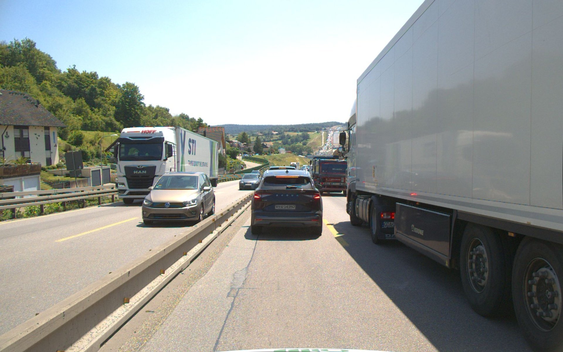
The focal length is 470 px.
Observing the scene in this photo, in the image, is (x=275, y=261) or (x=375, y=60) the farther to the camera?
(x=375, y=60)

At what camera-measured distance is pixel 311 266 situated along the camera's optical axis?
26.6ft

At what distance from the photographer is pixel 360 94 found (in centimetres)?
1252

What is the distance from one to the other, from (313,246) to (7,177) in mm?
47917

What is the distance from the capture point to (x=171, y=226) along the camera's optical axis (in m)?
14.1

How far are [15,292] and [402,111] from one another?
6.39m

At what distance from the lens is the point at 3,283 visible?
6.62 metres

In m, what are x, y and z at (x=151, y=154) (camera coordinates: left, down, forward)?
(6.96, -0.94, 24.47)

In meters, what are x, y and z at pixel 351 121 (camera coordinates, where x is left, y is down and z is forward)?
(-2.10, -1.57, 15.19)

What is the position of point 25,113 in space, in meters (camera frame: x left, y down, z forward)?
(35.76, -7.86, 65.05)

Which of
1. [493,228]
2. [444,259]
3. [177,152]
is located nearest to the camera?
[493,228]

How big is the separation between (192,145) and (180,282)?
23.5 meters

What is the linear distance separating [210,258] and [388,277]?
338cm

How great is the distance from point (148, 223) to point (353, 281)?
948 cm

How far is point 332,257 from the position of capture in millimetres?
8818

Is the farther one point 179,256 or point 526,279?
point 179,256

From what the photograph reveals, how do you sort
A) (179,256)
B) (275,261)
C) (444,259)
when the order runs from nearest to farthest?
(444,259) < (179,256) < (275,261)

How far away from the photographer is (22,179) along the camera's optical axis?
50.8 meters

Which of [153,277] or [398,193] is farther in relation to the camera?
[398,193]

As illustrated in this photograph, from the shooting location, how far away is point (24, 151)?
62514mm

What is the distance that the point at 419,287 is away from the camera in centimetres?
658

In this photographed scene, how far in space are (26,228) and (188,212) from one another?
15.2ft

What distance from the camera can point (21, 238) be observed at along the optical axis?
11.4 m
